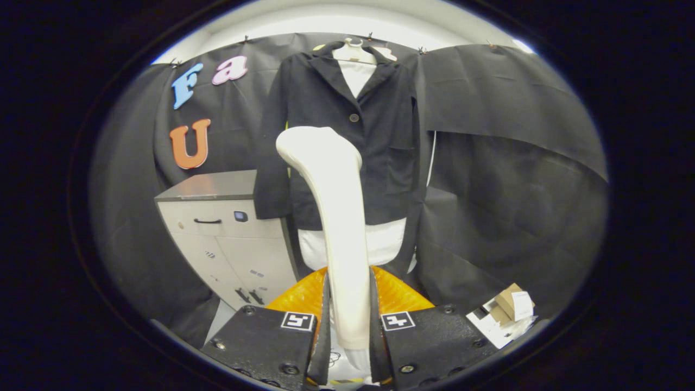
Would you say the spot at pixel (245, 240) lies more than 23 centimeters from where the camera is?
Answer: Yes
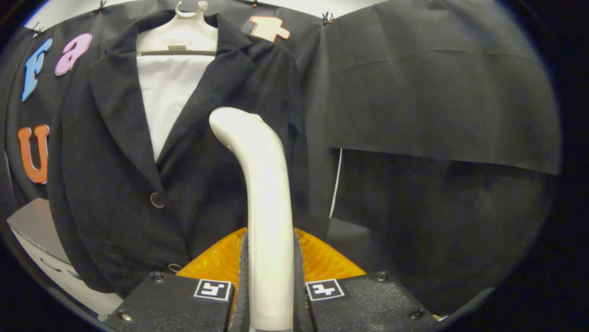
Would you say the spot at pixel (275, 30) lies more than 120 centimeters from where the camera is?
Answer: No
